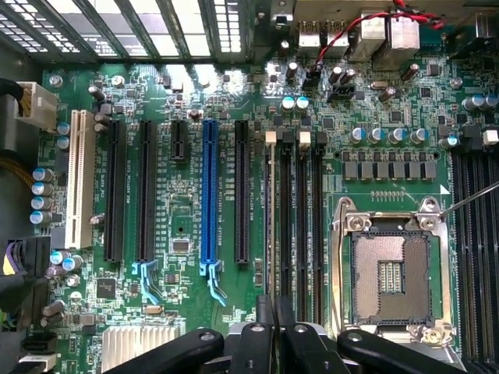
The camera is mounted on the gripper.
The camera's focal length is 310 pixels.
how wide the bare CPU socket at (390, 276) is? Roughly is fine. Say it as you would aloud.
Five centimetres.

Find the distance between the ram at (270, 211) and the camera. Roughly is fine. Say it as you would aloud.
Twenty centimetres.

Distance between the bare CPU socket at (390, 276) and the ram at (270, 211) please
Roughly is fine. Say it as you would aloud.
Nine centimetres.

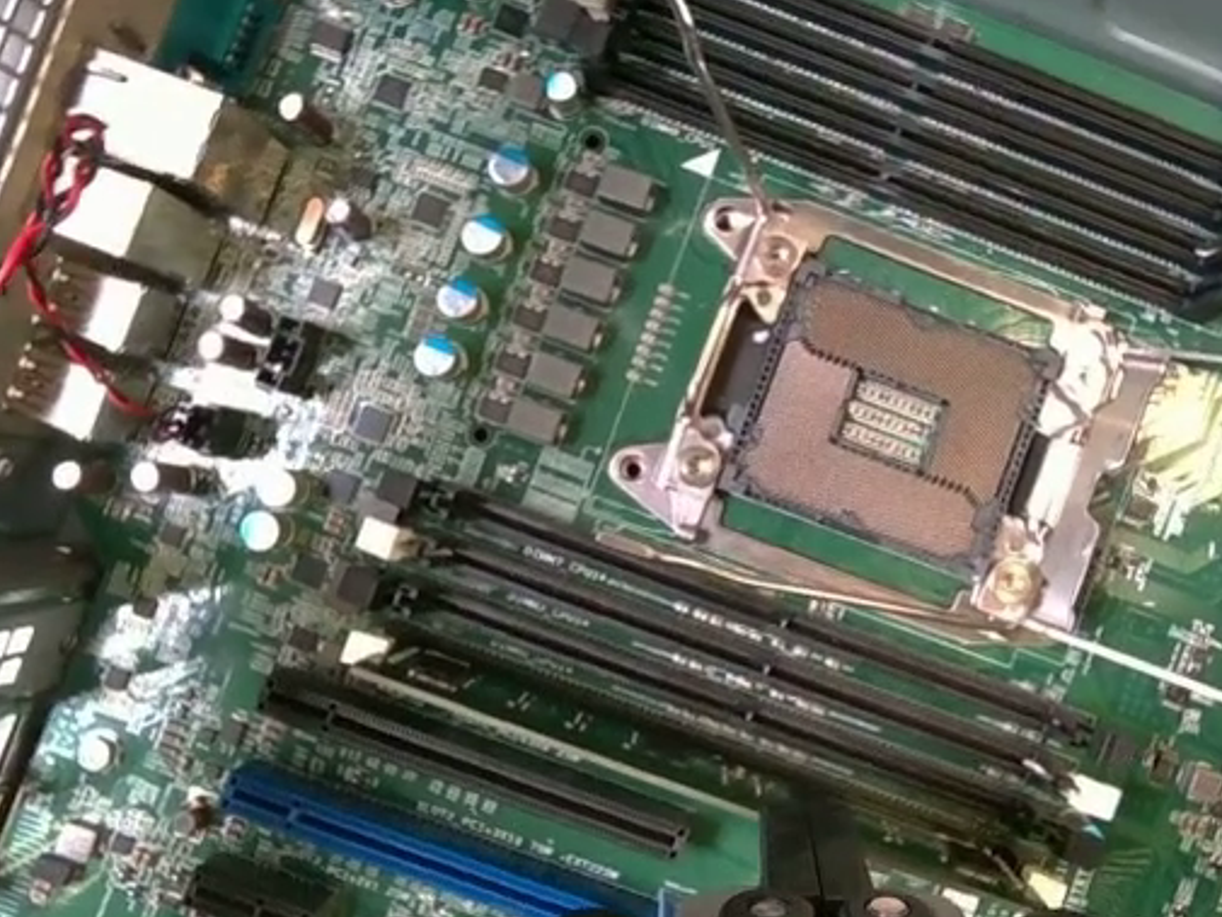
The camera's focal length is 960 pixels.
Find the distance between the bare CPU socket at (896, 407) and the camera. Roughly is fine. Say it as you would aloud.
Twenty centimetres.

